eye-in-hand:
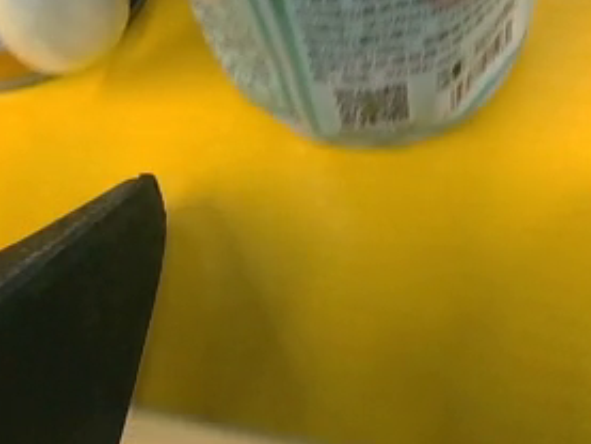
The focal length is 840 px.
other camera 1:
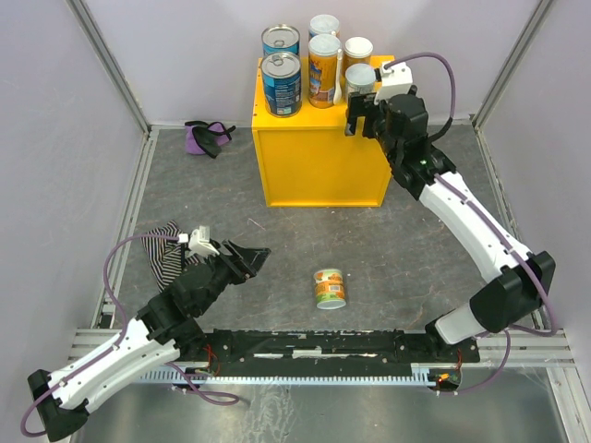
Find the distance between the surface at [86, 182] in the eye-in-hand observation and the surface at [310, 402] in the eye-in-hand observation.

They're about 6.2 cm apart.

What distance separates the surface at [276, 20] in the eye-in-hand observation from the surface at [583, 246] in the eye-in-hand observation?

Close to 6.9 cm.

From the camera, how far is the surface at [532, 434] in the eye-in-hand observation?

13.6 cm.

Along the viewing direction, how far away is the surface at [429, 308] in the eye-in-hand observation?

14.7 cm or so.

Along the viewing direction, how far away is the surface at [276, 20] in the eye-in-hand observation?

It's 12.2 cm away.

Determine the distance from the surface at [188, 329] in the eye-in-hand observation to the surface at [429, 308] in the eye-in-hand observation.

The distance is about 4.2 cm.

